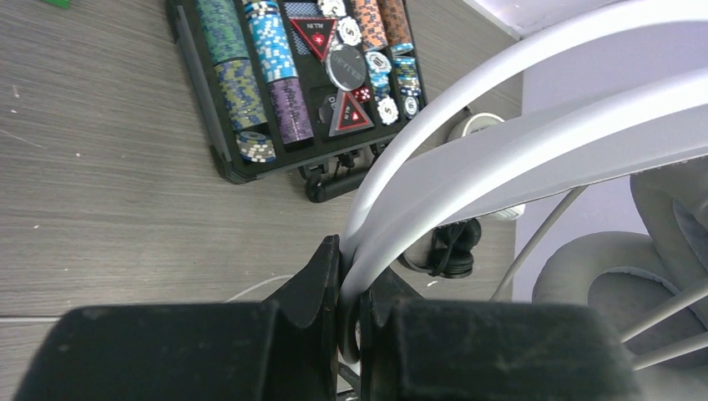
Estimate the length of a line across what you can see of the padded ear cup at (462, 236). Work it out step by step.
Actual span ≈ 6.7 cm
Opposite edges: (443, 242), (481, 232)
Apparent span = √((481 − 443)² + (242 − 232)²) = 39 px
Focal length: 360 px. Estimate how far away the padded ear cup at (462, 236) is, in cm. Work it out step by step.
Depth = focal length × actual span / apparent span = 360 × 6.7 / 39 = 61.8 cm
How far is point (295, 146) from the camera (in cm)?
42.3
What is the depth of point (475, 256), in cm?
72.8
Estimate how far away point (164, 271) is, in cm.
38.3
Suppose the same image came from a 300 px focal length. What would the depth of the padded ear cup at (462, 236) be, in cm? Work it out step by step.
Depth = focal length × actual span / apparent span = 300 × 6.7 / 39 = 51.5 cm
